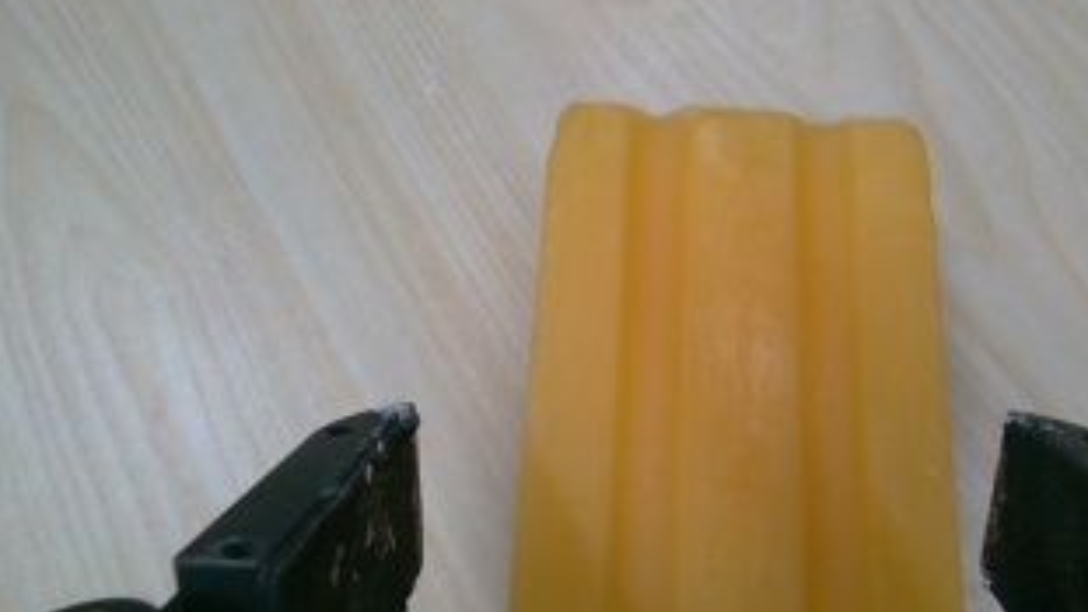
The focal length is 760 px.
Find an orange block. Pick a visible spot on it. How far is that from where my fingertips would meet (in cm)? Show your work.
Where the fingertips would meet: pixel (688, 435), depth ≈ 11.2 cm
Orange block: pixel (739, 421), depth ≈ 12.5 cm
Ahead = object depth − fingertip depth = 12.5 − 11.2 = 1.3 cm
Right of the fingertips ≈ 0.9 cm
Down from the fingertips ≈ -0.2 cm
Distance = √(ahead² + right² + down²) = √(1.3² + 0.9² + (-0.2)²) = 1.6 cm
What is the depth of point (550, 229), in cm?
13.4
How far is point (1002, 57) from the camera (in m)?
0.19
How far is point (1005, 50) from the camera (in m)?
0.19
